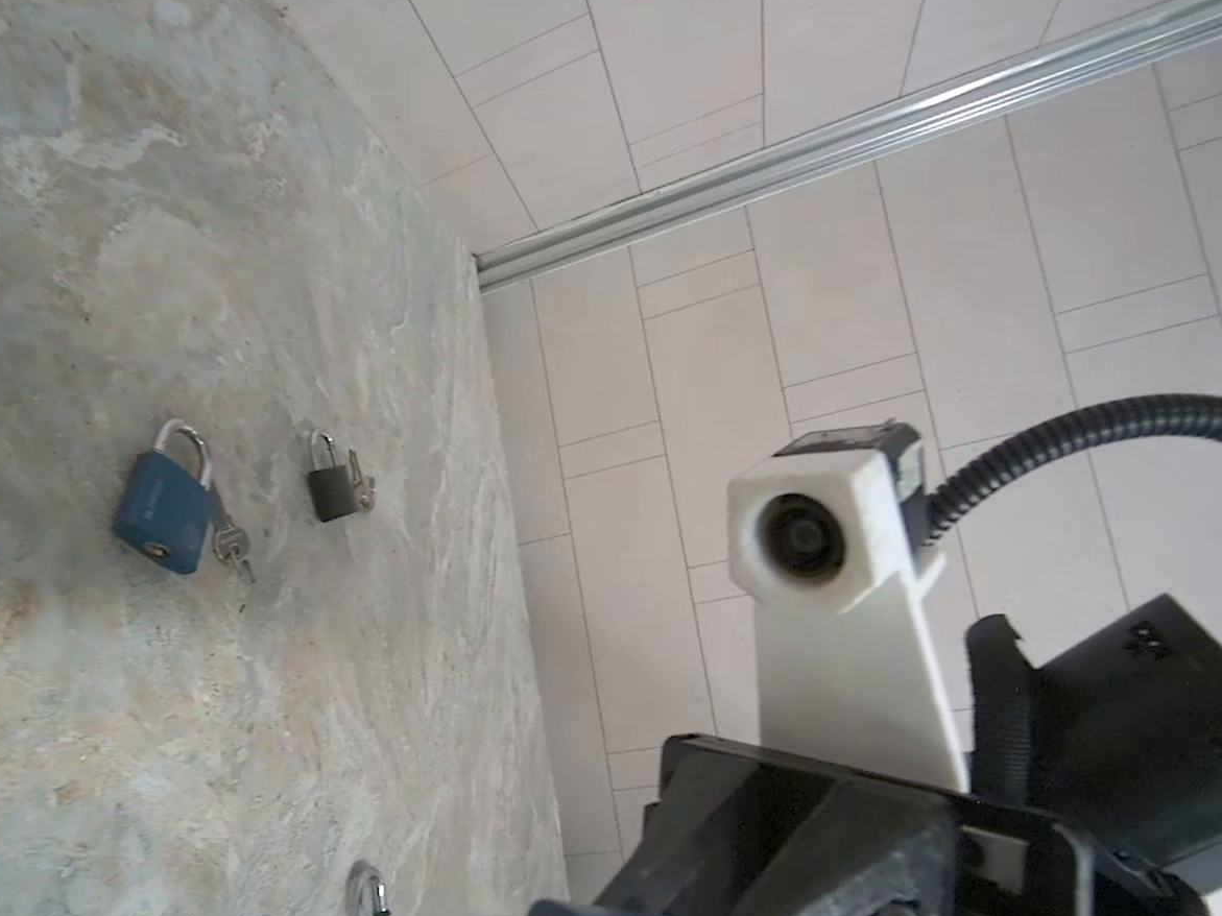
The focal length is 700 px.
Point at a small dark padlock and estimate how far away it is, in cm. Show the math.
Pixel: (341, 488)
Edges: (325, 433), (349, 514)
Apparent span = sqrt((349 - 325)^2 + (514 - 433)^2) = 84 px
Real span: about 5.3 cm
Distance from the camera = focal length * real span / apparent span = 700 * 5.3 / 84 = 44.2 cm
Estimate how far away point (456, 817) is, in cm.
50.3
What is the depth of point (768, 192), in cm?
76.4
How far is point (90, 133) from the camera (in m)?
0.30
